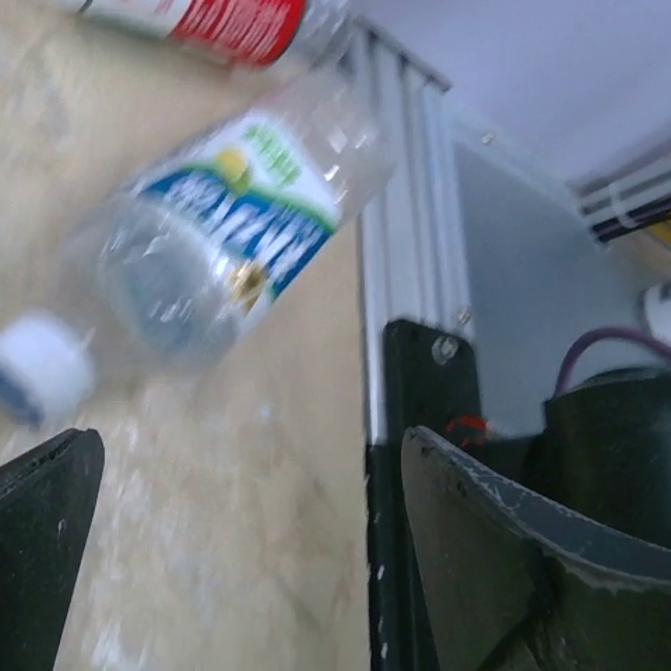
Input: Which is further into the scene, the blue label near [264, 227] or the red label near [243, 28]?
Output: The red label
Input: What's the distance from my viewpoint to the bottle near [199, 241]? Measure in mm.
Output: 184 mm
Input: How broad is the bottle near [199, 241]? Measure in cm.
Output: 5.9 cm
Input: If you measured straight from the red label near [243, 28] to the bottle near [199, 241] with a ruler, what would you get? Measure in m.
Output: 0.135 m
